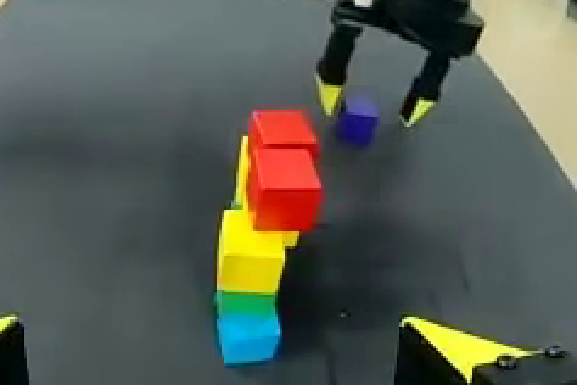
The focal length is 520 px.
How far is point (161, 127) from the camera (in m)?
0.462
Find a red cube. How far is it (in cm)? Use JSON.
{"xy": [281, 181], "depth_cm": 23.9}
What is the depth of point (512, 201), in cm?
42.7
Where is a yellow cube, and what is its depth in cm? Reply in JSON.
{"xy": [249, 266], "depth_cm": 24.7}
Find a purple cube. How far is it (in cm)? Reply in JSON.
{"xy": [356, 113], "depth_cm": 46.0}
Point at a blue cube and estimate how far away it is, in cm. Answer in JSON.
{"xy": [249, 335], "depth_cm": 27.0}
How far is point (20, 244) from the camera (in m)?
0.337
